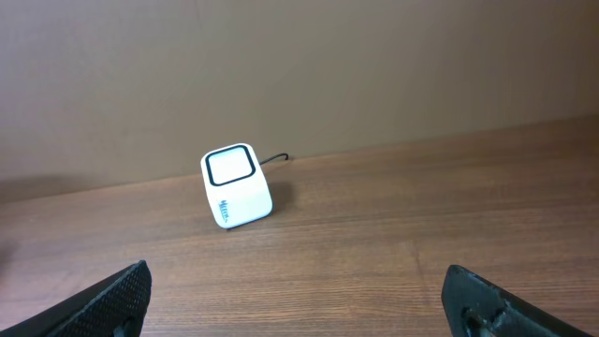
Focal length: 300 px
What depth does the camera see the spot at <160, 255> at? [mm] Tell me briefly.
The distance between the lens and the spot at <160, 255> is 438 millimeters.
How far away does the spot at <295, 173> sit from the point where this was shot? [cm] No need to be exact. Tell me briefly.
In camera coordinates, the spot at <295, 173> has a depth of 59 centimeters.
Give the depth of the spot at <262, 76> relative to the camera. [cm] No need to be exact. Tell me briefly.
The distance between the lens and the spot at <262, 76> is 57 centimeters.
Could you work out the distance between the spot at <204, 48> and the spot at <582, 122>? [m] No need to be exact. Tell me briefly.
The distance separating the spot at <204, 48> and the spot at <582, 122> is roughly 0.70 meters.
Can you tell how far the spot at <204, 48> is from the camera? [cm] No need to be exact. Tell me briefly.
The range from the camera to the spot at <204, 48> is 56 centimeters.
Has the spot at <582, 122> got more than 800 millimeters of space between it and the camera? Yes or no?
No.
